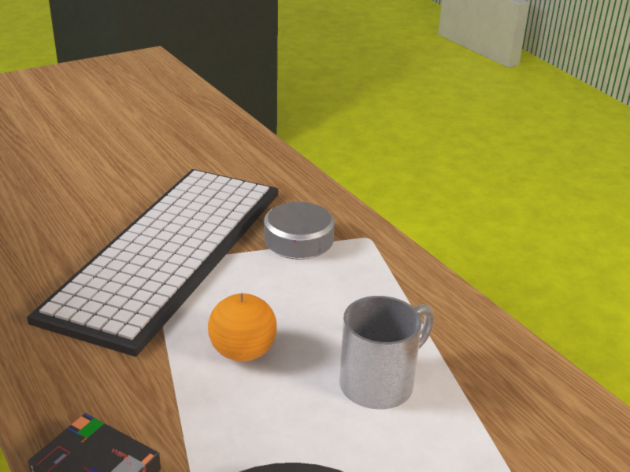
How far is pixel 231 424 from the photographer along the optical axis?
0.764 metres

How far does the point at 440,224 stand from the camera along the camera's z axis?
263.1cm

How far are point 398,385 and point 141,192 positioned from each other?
0.502 meters

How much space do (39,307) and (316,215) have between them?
0.337 m

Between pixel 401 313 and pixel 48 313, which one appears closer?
pixel 401 313

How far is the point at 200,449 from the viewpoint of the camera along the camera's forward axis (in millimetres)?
737

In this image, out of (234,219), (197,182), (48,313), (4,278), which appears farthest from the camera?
(197,182)

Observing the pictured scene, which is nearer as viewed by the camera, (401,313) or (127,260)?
(401,313)

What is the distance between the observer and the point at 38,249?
0.994m

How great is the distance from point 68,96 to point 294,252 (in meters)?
0.601

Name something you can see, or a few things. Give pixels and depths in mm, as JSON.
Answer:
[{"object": "keyboard", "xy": [154, 263], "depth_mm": 949}, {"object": "mug", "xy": [382, 363], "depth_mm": 755}, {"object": "can", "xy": [298, 230], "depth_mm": 983}]

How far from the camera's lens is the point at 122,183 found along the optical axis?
3.724 ft

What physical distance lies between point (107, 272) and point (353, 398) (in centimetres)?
32.2

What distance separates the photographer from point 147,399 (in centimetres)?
78.9

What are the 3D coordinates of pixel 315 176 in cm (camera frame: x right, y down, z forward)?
(0.1, -8.3, 117.0)

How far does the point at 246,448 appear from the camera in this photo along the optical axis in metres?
0.740

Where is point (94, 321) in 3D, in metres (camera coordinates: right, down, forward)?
(-0.227, 0.088, 0.858)

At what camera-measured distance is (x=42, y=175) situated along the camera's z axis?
3.767ft
